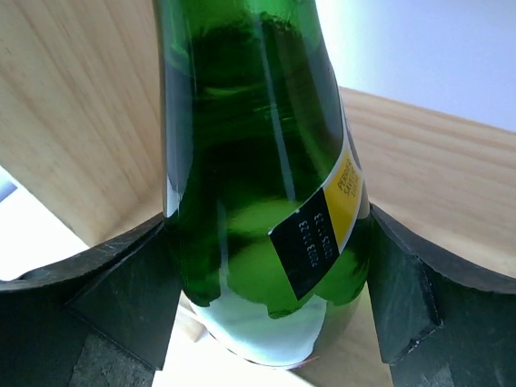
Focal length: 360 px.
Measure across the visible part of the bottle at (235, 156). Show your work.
Physical span ≈ 5.3 cm
Endpoints: (164, 163), (353, 147)
Span in the image = √((353 - 164)² + (163 - 147)²) = 190 px
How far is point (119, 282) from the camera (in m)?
0.082
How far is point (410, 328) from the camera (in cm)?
8.0
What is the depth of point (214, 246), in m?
0.094
